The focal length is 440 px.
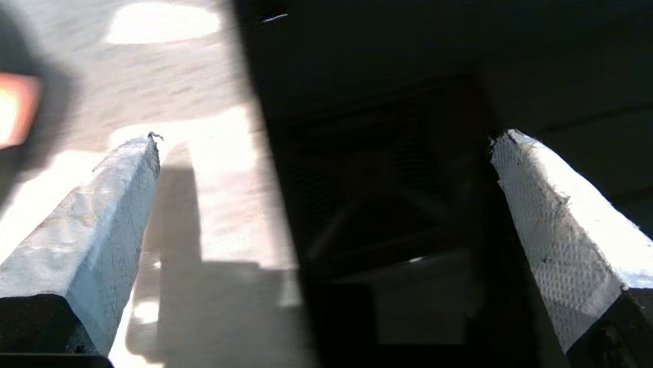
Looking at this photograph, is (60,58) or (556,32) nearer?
(556,32)

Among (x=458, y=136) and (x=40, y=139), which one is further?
(x=40, y=139)

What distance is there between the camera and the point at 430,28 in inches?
4.43

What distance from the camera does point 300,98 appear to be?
0.408 ft

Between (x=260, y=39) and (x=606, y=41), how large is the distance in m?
0.099

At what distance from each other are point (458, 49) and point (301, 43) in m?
0.041

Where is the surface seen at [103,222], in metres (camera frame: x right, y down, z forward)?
(-0.036, 0.006, 0.069)

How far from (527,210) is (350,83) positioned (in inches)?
1.91

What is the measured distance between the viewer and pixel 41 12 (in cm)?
14.9

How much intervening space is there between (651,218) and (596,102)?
0.029m

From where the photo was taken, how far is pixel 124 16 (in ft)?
0.493

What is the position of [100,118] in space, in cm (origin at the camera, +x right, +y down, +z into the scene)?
(-7.5, -2.2, 13.9)

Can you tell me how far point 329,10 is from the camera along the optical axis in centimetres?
11.3

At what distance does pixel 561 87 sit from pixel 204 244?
0.339ft

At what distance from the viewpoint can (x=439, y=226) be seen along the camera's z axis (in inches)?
3.98

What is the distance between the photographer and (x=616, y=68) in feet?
0.361

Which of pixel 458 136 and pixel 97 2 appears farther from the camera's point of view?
pixel 97 2

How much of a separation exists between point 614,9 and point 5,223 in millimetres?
181

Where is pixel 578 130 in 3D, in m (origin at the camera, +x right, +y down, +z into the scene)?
(0.058, -0.013, 0.106)

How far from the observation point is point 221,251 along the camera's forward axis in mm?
129

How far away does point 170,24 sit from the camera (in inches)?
5.88
